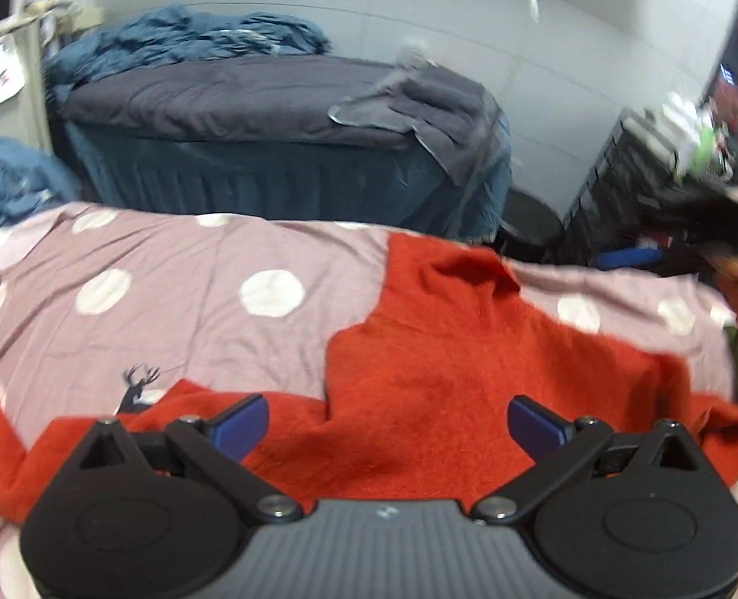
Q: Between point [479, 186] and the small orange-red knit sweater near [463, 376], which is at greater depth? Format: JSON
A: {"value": "point [479, 186]"}
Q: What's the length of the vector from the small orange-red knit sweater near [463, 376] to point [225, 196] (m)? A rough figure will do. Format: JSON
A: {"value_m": 0.83}
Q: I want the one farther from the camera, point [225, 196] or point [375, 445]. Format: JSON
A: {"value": "point [225, 196]"}
